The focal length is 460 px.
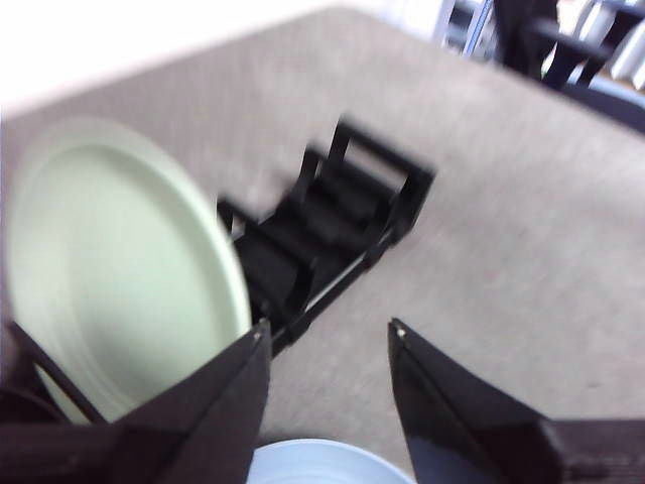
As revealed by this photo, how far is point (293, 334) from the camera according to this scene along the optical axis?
382 millimetres

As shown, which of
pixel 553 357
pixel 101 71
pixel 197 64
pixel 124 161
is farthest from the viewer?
pixel 197 64

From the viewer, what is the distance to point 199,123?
58.4 centimetres

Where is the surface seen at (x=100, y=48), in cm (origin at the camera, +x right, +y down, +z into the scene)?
(-29.3, -24.7, 58.6)

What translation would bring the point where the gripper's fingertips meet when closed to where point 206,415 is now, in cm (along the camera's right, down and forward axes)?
(-2.2, 0.4, -5.2)

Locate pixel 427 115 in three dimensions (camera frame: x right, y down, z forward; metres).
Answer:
(0.147, -0.192, 0.692)

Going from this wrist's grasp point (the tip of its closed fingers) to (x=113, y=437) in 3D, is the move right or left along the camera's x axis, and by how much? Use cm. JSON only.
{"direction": "left", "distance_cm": 2.6}

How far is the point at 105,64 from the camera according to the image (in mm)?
604

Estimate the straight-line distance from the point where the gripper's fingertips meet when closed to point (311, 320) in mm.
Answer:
275

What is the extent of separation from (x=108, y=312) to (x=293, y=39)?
0.629m

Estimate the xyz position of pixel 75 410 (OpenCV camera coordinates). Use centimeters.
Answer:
(-16.9, 11.1, 30.4)

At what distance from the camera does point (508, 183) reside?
603mm

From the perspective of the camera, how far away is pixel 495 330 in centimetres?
43.2

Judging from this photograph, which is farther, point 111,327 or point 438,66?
point 438,66

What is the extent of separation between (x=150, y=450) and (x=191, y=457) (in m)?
0.015

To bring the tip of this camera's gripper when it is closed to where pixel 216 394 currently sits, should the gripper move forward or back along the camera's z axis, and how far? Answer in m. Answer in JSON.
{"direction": "back", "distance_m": 0.045}

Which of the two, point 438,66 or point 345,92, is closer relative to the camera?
point 345,92

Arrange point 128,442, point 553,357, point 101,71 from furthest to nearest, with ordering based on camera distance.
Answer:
1. point 101,71
2. point 553,357
3. point 128,442

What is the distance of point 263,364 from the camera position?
4.58 inches

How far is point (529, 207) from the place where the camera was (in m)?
0.574

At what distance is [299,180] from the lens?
481 mm

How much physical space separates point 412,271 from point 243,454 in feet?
1.247

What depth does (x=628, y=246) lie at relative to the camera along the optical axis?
0.550 m

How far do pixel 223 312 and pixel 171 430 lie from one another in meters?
0.177

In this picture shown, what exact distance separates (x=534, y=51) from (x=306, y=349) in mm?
1308

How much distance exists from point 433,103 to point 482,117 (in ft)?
0.254
